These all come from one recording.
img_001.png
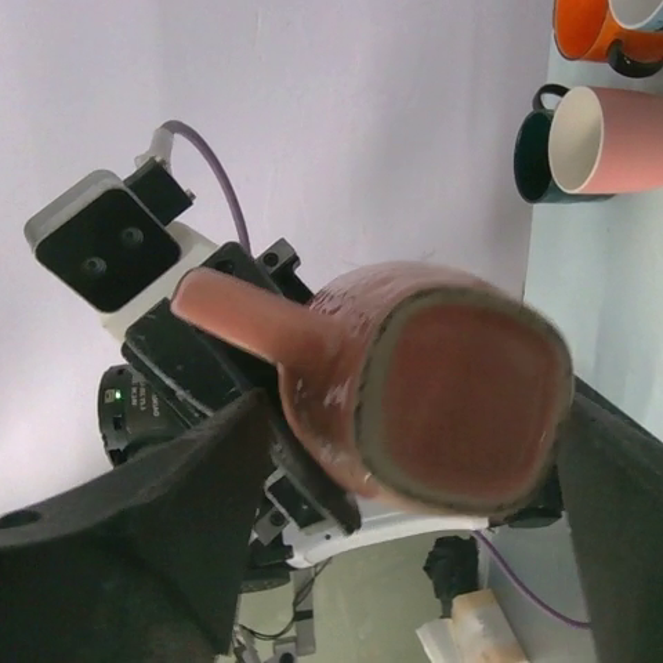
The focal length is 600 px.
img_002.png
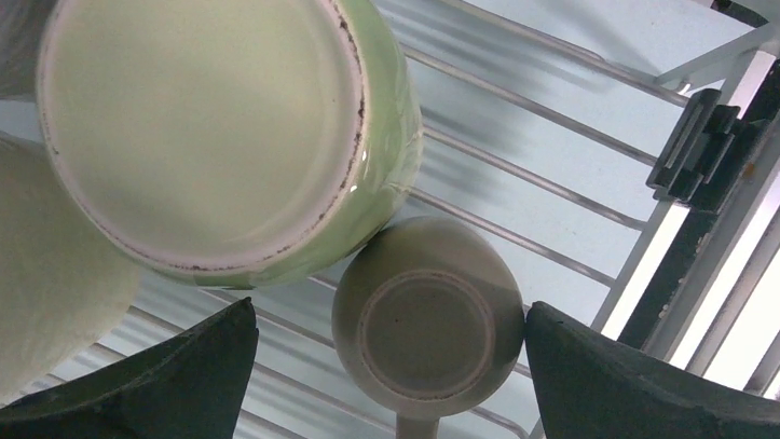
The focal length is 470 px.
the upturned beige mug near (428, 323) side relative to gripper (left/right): right
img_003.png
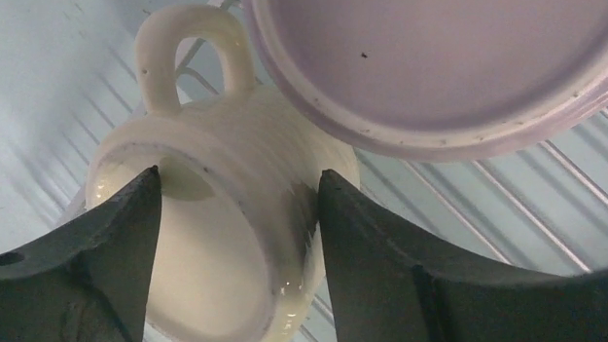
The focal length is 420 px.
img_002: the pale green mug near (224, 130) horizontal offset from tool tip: left by 33 millimetres
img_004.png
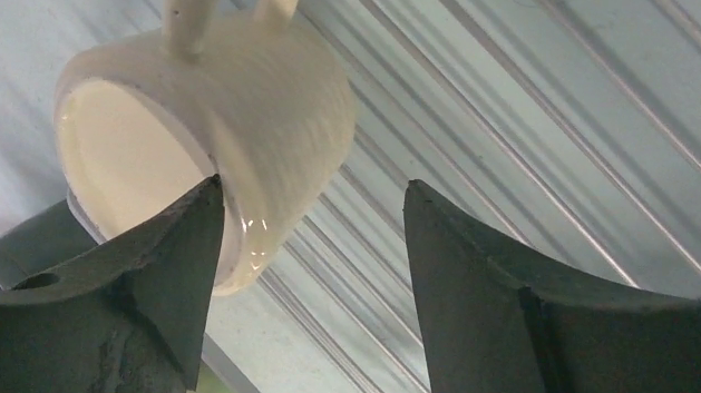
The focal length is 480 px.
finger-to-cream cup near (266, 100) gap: 36 millimetres
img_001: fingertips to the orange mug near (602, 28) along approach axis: 391 millimetres
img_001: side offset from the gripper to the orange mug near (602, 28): right by 145 millimetres
